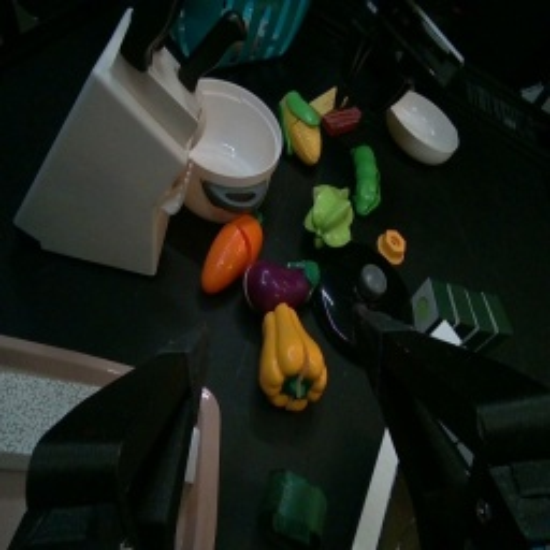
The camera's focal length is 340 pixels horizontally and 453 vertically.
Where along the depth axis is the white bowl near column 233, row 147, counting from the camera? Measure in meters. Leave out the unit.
0.383
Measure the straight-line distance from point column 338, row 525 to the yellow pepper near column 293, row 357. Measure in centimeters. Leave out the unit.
9.7
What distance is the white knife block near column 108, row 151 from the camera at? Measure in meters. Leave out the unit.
0.213
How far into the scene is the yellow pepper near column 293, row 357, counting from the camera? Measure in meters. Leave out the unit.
0.239
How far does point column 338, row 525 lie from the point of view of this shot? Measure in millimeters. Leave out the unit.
241
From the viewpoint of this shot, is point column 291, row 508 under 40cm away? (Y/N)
Y
